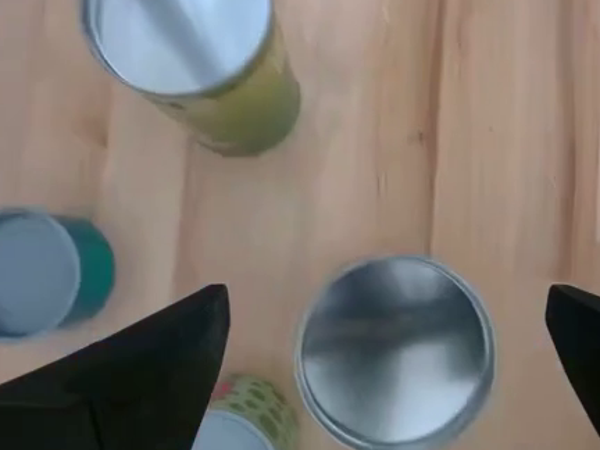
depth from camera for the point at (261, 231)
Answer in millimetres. 253
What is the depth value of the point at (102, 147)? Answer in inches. 10.5
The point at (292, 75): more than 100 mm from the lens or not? Yes
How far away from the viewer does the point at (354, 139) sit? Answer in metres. 0.252
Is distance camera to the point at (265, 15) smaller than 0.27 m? Yes
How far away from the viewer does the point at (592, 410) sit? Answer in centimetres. 8.5
